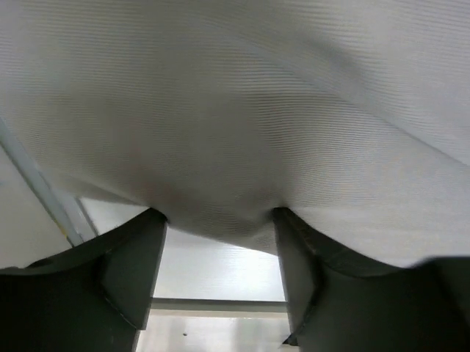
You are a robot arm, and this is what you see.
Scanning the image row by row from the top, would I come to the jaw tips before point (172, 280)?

Yes.

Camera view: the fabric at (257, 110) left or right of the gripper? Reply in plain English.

Relative to the gripper, the fabric at (257, 110) is on the right.

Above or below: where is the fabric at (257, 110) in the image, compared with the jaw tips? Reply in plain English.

In the image, the fabric at (257, 110) is above the jaw tips.

